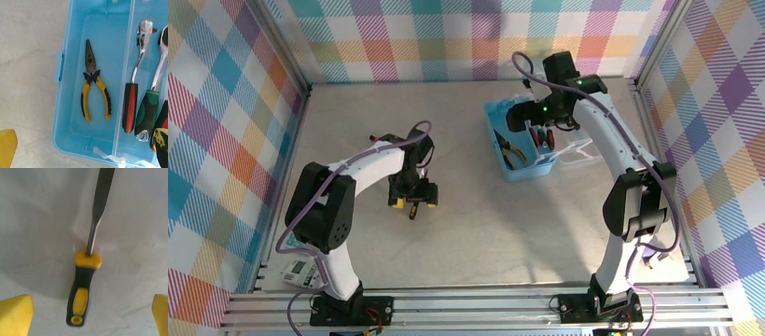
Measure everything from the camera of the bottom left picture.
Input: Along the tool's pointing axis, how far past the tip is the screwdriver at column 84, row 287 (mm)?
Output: 7 millimeters
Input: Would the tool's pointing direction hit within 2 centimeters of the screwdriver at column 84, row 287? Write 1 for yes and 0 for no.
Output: 1
